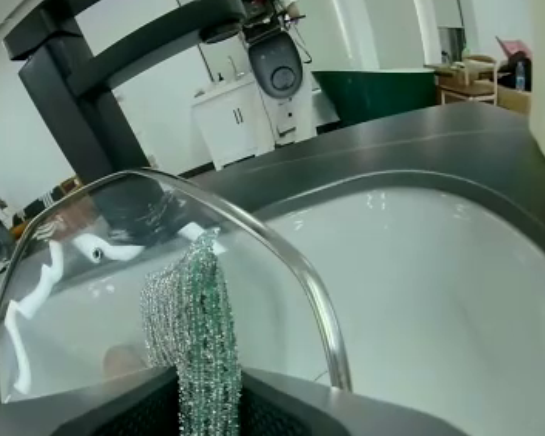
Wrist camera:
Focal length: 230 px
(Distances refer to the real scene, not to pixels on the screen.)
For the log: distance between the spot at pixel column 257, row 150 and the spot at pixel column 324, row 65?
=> Approx. 1.28 meters
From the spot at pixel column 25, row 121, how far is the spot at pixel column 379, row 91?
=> Approx. 3.65 meters
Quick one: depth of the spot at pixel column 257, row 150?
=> Approx. 2.15 meters
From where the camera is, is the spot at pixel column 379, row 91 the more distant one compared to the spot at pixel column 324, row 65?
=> No
